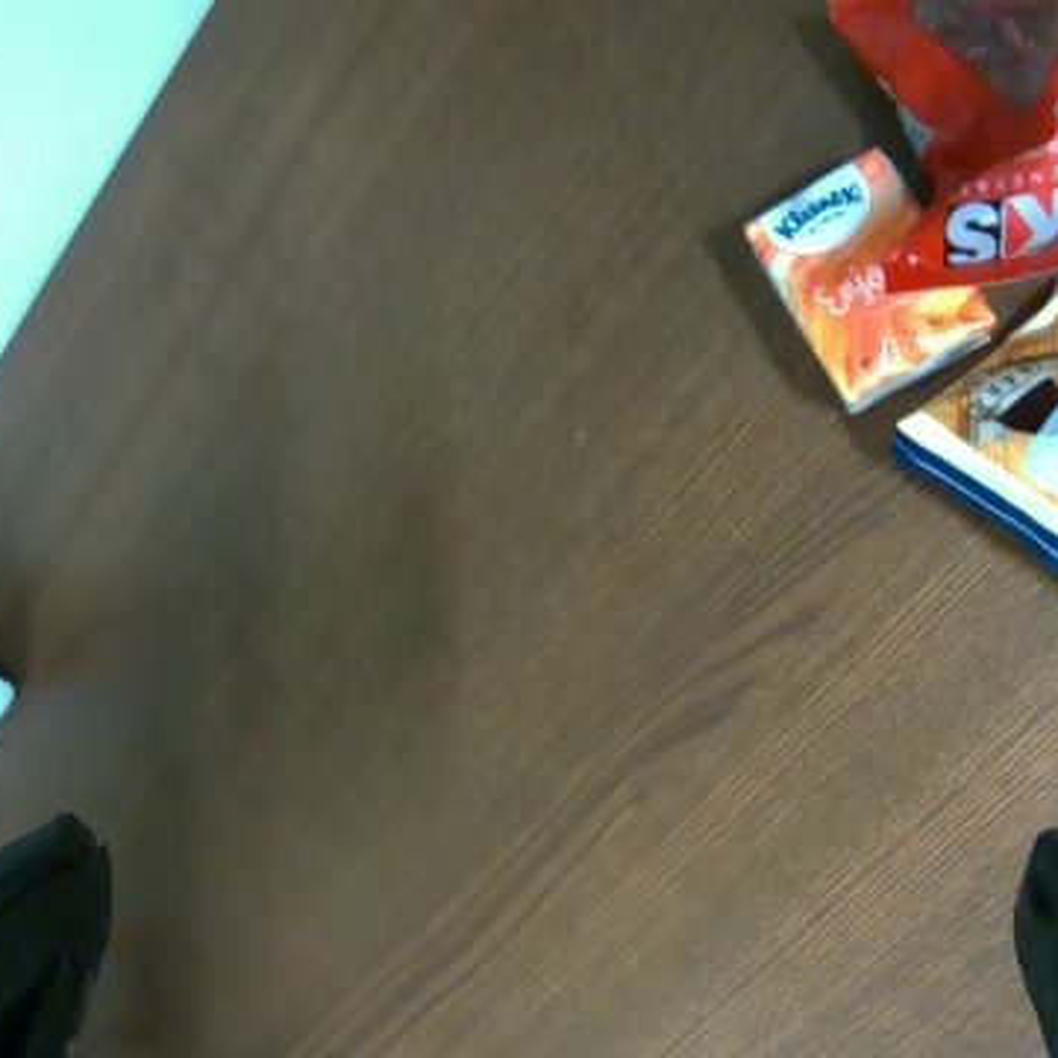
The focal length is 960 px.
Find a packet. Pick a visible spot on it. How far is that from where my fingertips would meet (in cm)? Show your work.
Where the fingertips would meet: pixel (557, 877), depth ≈ 9.5 cm
Packet: pixel (883, 336), depth ≈ 31.3 cm
Forward = object depth - fingertip depth = 31.3 - 9.5 = 21.8 cm
Right of the fingertips ≈ 10.7 cm
Down from the fingertips ≈ -9.7 cm
Total distance = √(forward² + right² + down²) = √(21.8² + 10.7² + (-9.7)²) = 26.1 cm
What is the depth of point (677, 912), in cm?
36.1
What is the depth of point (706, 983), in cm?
35.5
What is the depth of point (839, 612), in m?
0.343
